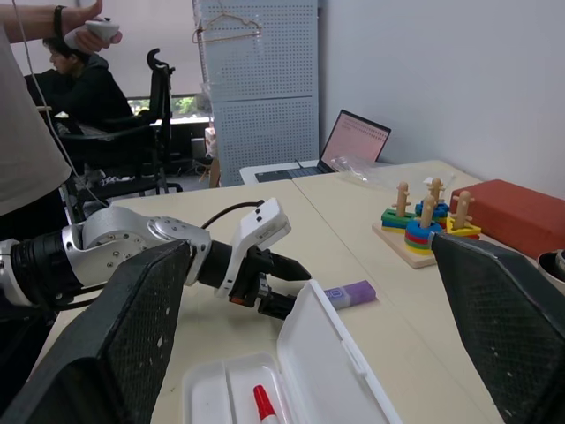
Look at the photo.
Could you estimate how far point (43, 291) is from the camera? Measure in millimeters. 292 millimeters
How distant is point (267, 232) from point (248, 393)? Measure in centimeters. 15 centimeters
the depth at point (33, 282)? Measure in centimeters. 29 centimeters
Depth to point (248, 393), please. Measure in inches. 12 inches
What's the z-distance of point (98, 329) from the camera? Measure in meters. 0.06 meters
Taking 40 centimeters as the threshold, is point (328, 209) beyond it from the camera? yep
